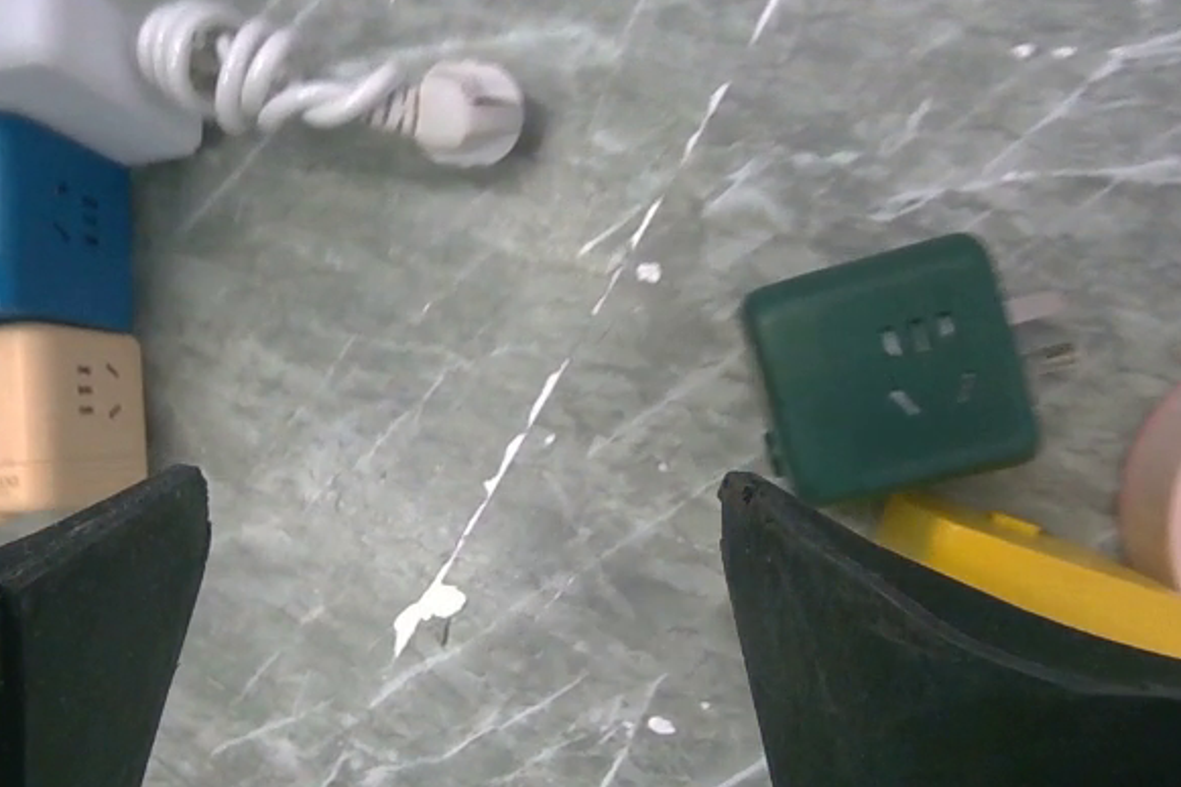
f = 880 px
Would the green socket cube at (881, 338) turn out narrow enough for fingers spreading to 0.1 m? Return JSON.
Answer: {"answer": true}
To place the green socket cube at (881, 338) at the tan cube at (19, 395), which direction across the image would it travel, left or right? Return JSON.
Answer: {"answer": "left"}
